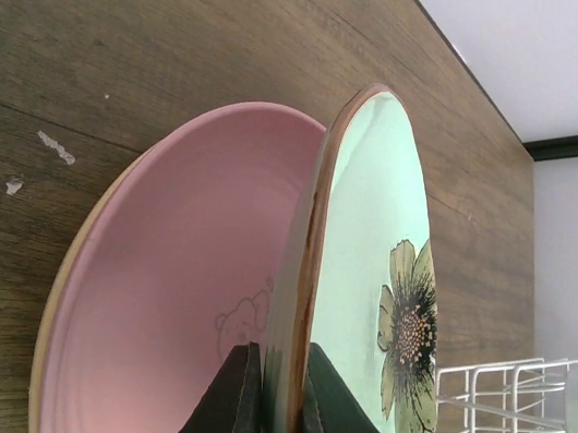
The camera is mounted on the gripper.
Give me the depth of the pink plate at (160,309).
16 cm

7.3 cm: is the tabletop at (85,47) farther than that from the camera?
Yes

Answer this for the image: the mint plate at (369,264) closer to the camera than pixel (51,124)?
No

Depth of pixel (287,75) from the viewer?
24 cm

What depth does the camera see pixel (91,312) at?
13 cm

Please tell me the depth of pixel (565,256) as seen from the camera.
72 cm

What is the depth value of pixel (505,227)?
58 cm

